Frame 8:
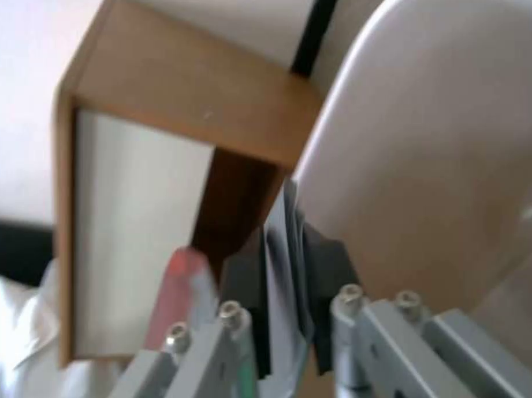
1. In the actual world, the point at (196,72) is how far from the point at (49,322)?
48 centimetres or so.
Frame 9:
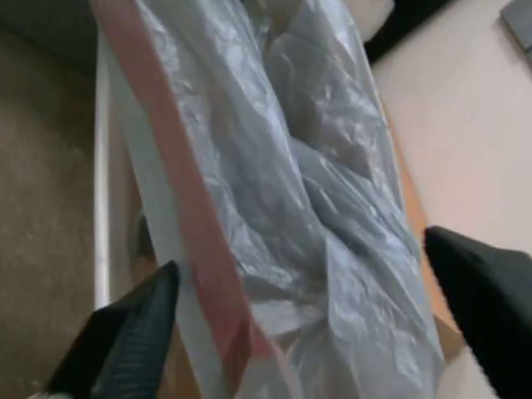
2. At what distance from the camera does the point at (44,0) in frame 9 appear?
61 centimetres, roughly.
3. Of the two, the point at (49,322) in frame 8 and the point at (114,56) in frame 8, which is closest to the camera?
Closer: the point at (114,56) in frame 8
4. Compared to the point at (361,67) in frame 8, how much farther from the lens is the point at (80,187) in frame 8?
About 18 centimetres further away.
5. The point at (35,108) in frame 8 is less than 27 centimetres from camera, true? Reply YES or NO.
NO
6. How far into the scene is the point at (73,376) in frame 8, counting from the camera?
Estimated at 51 centimetres.
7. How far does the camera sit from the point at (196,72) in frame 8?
I'd estimate 44 centimetres.
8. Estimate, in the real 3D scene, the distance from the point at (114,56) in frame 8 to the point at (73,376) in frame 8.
It comes to 45 centimetres.
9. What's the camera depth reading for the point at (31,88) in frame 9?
Close to 64 centimetres.
